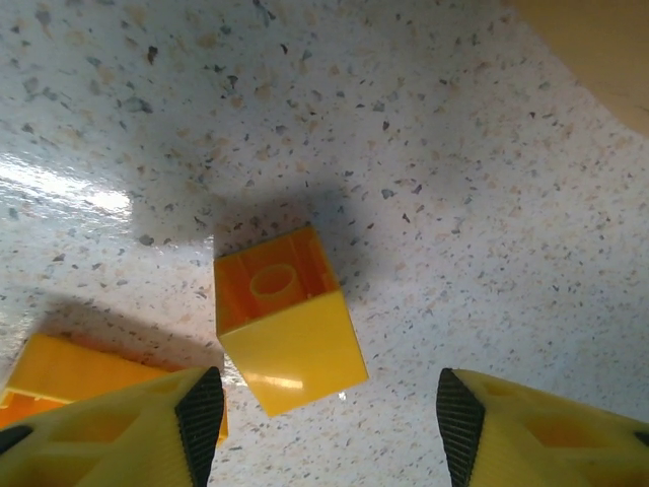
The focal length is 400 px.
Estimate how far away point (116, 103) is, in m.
0.089
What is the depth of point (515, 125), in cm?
11.8
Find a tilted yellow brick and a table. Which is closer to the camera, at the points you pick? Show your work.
Tilted yellow brick: pixel (288, 325), depth ≈ 9.6 cm
Table: pixel (456, 151), depth ≈ 11.8 cm
Depths: 9.6 < 11.8
Closer: tilted yellow brick
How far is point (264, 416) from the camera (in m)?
0.164
